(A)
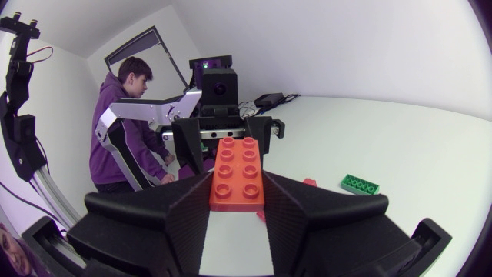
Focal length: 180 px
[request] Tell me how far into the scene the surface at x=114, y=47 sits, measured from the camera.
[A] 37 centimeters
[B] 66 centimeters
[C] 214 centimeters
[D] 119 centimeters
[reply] C
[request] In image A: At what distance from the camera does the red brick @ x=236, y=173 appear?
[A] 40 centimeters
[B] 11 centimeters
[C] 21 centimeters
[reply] B
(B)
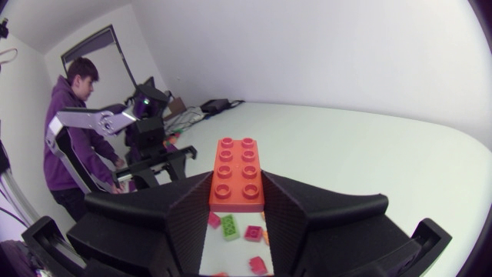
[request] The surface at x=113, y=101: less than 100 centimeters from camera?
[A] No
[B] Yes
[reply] A
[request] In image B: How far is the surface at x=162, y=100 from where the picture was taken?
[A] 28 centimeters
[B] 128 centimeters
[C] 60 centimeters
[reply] A
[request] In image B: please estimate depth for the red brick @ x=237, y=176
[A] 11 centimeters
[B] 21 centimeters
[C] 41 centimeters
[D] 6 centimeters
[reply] A
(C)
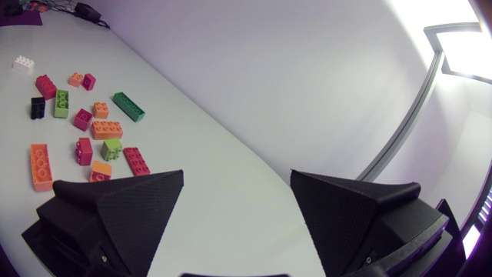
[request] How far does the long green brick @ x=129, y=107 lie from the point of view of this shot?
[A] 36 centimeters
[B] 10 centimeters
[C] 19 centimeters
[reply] A
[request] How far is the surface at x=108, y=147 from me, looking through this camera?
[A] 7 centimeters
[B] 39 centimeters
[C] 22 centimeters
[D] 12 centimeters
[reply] C
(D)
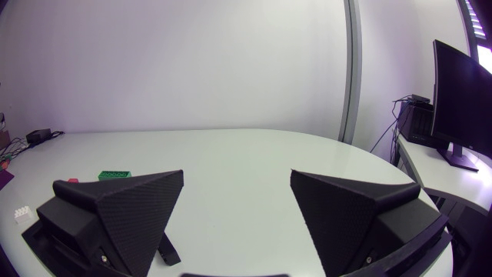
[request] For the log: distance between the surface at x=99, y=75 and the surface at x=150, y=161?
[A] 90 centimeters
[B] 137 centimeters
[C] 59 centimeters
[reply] C
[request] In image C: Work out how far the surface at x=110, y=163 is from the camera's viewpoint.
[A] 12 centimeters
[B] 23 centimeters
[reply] B
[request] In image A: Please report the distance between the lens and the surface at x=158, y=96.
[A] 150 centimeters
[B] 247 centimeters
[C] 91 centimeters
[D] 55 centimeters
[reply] B
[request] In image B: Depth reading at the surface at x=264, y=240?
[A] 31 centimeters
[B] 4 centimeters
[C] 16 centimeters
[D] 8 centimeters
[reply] A
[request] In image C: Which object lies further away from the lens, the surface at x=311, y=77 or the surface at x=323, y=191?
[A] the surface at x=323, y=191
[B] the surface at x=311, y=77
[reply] B
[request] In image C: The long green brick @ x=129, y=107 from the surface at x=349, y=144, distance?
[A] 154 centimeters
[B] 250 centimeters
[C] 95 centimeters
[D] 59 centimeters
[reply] C
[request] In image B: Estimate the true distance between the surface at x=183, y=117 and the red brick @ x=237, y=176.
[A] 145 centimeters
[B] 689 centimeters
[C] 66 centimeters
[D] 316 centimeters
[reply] A
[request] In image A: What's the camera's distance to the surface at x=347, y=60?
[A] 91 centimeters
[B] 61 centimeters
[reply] B
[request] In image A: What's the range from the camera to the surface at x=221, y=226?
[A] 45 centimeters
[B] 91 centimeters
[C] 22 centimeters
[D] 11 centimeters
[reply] A
